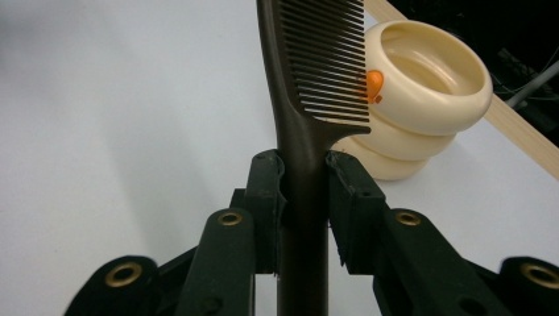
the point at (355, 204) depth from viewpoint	7.2 centimetres.
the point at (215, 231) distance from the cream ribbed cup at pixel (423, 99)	16.2 centimetres.
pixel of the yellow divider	No yellow divider visible.
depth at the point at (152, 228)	19.7 centimetres.
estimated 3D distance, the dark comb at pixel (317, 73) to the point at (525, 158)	31.8 centimetres.
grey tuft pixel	Not in view.
